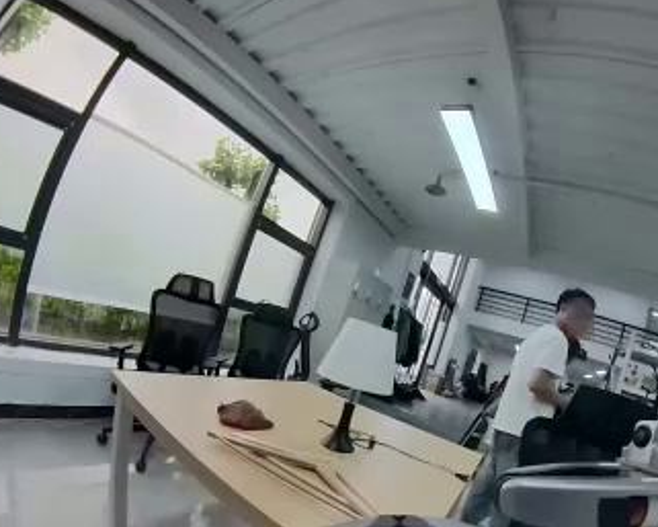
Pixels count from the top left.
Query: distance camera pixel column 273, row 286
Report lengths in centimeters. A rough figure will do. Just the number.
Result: 346
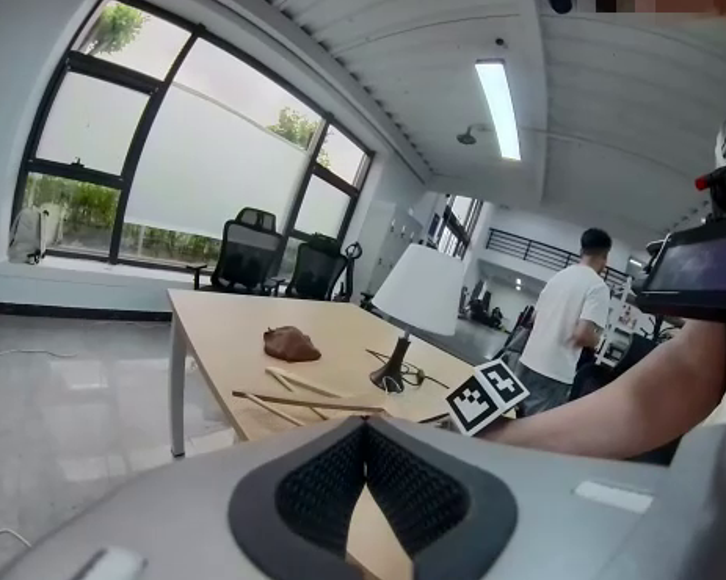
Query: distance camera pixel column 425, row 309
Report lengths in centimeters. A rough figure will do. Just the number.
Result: 50
